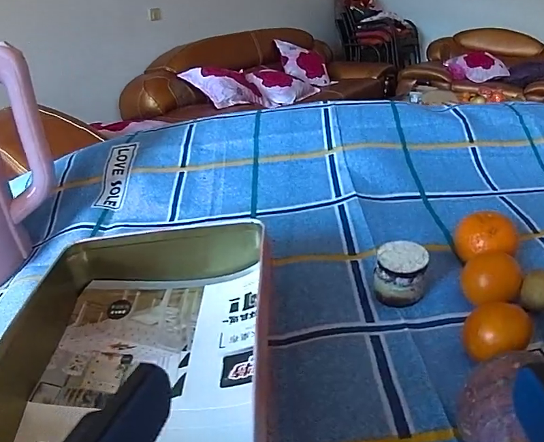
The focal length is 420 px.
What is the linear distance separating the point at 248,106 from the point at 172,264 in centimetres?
205.9

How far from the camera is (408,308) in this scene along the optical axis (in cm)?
24.0

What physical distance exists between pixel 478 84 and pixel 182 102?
2151 millimetres

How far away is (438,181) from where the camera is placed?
1.226 ft

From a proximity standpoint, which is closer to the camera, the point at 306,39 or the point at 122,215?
the point at 122,215

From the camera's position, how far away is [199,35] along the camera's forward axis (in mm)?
2843

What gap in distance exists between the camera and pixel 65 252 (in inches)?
10.56

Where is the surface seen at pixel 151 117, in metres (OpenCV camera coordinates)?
(-0.714, -0.601, 2.315)

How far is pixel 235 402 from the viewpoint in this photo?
0.631ft

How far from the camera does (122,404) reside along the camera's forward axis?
84mm

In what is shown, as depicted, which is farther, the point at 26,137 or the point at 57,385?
the point at 26,137

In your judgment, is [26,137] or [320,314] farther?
[26,137]

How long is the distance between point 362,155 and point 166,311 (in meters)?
0.25

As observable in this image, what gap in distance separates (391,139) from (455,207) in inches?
4.51

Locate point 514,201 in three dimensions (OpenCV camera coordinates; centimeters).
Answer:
(21.9, -2.0, 33.3)

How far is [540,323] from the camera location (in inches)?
8.05

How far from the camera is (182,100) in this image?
231.7 centimetres

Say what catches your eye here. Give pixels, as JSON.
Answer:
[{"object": "open pink tin box", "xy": [135, 361]}]
